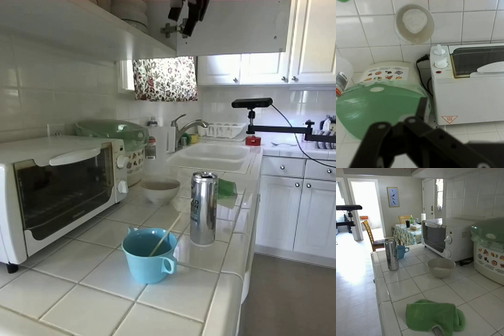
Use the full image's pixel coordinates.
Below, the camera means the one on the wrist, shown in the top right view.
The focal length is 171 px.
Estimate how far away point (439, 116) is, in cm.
57.5
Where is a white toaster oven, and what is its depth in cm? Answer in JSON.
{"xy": [490, 98], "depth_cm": 53.3}
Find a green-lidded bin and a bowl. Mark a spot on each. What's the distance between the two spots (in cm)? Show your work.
Green-lidded bin: at (381, 102), depth ~ 49.2 cm
Bowl: at (430, 25), depth ~ 52.7 cm
Gap in the image plane ~ 27.1 cm
Depth gap = 52.7 - 49.2 = 3.5 cm
Total distance = sqrt(gap in the image plane**2 + depth gap**2) = sqrt(27.1**2 + 3.5**2) = 27.3 cm
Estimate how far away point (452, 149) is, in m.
0.082
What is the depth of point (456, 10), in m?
0.543
